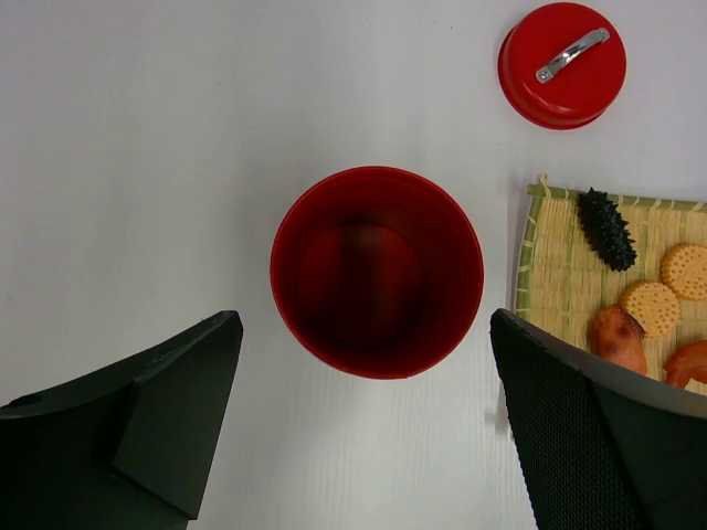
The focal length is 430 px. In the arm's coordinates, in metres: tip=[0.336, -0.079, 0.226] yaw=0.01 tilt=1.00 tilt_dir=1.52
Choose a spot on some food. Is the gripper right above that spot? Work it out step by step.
Food: pixel (683, 269)
Going straight down, the gripper lands at: (345, 322)
Error right in the image ≈ 0.283 m
Error up in the image ≈ 0.042 m
Image right, in the arm's axes = (cos(yaw), sin(yaw)) = (cos(0.01), sin(0.01)) = (1.000, 0.010)
Image up, in the arm's axes = (-sin(yaw), cos(yaw)) = (-0.010, 1.000)
Move = error right × image right + error up × image up = 0.283 × (1.000, 0.010) + 0.042 × (-0.010, 1.000) = (0.283, 0.045) m
Goal = tip + move = (0.336, -0.079) + (0.283, 0.045) = (0.619, -0.034) m
Distance to move = √(0.283² + 0.045²) = 0.287 m
Lined up (within 0.02 m)? 0.287 ≥ 0.02, so no
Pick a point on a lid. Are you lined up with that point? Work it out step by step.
Lid: pixel (563, 57)
Going straight down, the gripper lands at: (345, 322)
Error right in the image ≈ 0.177 m
Error up in the image ≈ 0.212 m
Image right, in the arm's axes = (cos(yaw), sin(yaw)) = (cos(0.01), sin(0.01)) = (1.000, 0.010)
Image up, in the arm's axes = (-sin(yaw), cos(yaw)) = (-0.010, 1.000)
Move = error right × image right + error up × image up = 0.177 × (1.000, 0.010) + 0.212 × (-0.010, 1.000) = (0.175, 0.214) m
Goal = tip + move = (0.336, -0.079) + (0.175, 0.214) = (0.511, 0.135) m
Distance to move = √(0.175² + 0.214²) = 0.276 m
Lined up (within 0.02 m)? 0.276 ≥ 0.02, so no
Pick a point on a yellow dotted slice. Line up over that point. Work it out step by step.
Yellow dotted slice: pixel (649, 303)
Going straight down, the gripper lands at: (345, 322)
Error right in the image ≈ 0.252 m
Error up in the image ≈ 0.014 m
Image right, in the arm's axes = (cos(yaw), sin(yaw)) = (cos(0.01), sin(0.01)) = (1.000, 0.010)
Image up, in the arm's axes = (-sin(yaw), cos(yaw)) = (-0.010, 1.000)
Move = error right × image right + error up × image up = 0.252 × (1.000, 0.010) + 0.014 × (-0.010, 1.000) = (0.252, 0.017) m
Goal = tip + move = (0.336, -0.079) + (0.252, 0.017) = (0.588, -0.062) m
Distance to move = √(0.252² + 0.017²) = 0.253 m
Lined up already (within 0.02 m)? 0.253 ≥ 0.02, so no
